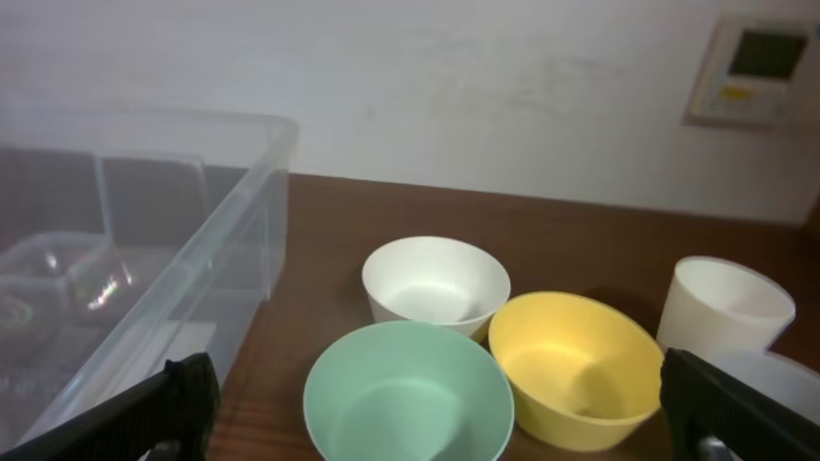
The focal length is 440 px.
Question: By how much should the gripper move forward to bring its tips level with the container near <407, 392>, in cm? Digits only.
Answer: 15

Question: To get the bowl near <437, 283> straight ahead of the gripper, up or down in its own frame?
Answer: down

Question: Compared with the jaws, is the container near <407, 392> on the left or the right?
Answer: left

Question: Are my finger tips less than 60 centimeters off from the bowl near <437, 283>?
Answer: Yes.

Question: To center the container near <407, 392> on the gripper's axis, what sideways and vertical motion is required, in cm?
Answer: left: 2 / down: 16

